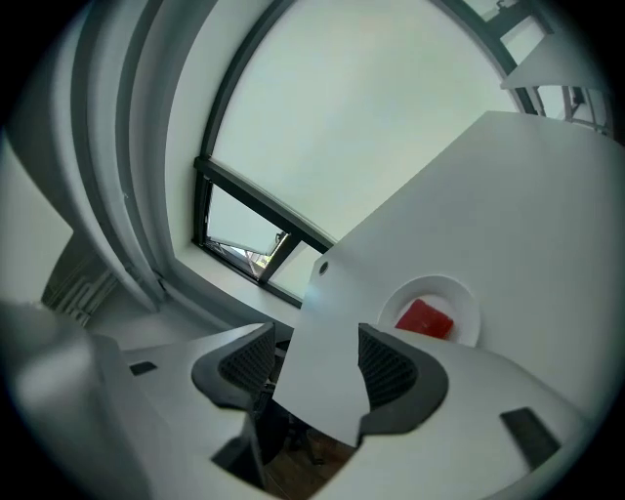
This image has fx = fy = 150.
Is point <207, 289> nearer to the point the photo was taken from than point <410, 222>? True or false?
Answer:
false
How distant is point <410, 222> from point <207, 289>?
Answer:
Straight line: 185.6 cm.
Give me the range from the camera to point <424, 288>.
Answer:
It's about 17.9 cm away.
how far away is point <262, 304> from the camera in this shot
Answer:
The camera is 141.4 cm from point <262, 304>.
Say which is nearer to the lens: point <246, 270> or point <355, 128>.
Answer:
Point <355, 128> is closer.
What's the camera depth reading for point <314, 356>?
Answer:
29.7 cm from the camera.
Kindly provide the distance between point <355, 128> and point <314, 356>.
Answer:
Around 89.4 cm.
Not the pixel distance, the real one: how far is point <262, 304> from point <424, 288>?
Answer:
It's about 151.0 cm.
